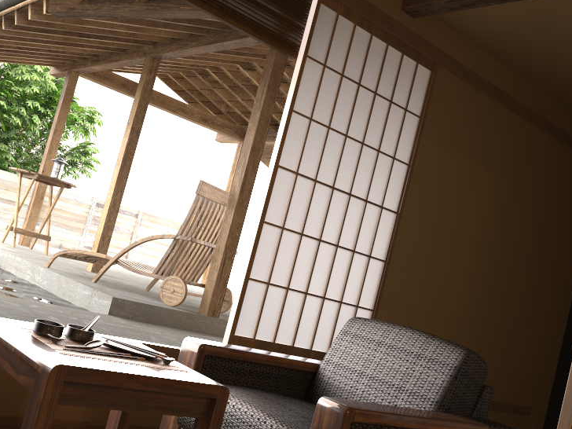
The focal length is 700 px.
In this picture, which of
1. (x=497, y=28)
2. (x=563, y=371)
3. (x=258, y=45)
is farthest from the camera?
(x=258, y=45)

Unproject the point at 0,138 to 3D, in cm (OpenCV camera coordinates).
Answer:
(-683, -181, 1628)

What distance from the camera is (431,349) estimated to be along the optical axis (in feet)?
8.59

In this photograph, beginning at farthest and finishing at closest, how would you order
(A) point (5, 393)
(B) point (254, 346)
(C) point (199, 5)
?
(B) point (254, 346)
(C) point (199, 5)
(A) point (5, 393)

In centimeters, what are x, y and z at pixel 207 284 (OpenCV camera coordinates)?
(-52, 46, 455)

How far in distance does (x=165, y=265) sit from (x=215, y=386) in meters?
2.83

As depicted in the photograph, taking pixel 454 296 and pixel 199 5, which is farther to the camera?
pixel 454 296

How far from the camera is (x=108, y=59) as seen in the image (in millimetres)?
6663

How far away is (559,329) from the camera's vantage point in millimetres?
5315

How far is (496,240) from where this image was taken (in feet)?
15.4

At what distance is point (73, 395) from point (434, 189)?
2981 millimetres

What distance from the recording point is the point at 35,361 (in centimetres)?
167

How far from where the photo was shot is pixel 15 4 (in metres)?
4.80

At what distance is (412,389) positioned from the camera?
2544 mm

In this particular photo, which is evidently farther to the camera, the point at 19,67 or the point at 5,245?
the point at 19,67

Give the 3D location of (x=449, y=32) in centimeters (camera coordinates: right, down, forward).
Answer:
(96, -106, 415)

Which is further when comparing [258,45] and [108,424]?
[258,45]

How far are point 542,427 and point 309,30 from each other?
3.56 metres

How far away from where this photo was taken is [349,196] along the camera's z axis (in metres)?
3.78

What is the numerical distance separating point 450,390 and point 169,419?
1016 mm

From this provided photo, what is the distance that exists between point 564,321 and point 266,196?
3.05 meters

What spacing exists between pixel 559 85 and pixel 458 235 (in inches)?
47.4

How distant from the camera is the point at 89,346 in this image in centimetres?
192
